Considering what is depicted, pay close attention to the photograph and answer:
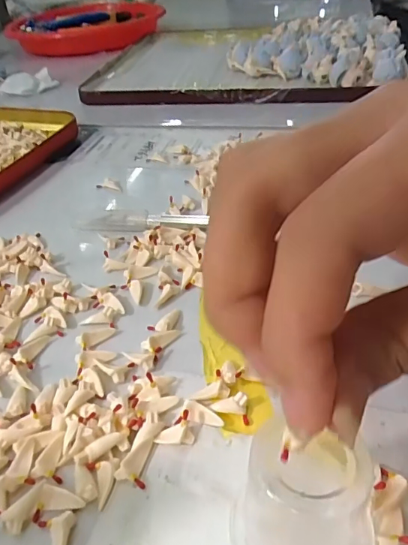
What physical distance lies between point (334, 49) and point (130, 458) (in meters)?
0.442

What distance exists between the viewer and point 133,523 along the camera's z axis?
0.131m

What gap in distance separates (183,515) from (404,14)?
4.538 feet

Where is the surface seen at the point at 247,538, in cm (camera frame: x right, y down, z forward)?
(1.2, 7.2, 12.2)

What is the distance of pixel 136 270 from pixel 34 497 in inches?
4.43

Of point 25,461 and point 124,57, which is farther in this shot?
point 124,57

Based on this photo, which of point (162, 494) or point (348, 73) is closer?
point (162, 494)

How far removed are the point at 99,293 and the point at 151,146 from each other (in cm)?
17.5

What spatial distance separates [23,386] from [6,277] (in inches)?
3.13

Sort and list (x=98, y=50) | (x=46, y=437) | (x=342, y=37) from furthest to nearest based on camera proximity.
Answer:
(x=98, y=50), (x=342, y=37), (x=46, y=437)

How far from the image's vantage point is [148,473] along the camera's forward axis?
0.468ft

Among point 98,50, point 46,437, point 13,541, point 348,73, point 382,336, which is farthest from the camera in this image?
point 98,50

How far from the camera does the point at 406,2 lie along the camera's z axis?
1.165m

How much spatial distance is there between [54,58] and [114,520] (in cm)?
61.3

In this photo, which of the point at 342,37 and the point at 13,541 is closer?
the point at 13,541

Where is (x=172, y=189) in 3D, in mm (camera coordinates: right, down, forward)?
(-20, -54, 301)

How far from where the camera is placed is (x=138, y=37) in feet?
1.959

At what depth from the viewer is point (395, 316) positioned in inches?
4.07

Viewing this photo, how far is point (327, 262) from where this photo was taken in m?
0.087

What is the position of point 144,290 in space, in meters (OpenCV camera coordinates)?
(-0.028, 0.009, 0.217)

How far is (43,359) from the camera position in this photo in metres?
0.189

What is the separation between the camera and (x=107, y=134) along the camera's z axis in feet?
1.223

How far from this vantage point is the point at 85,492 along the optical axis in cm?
13.8
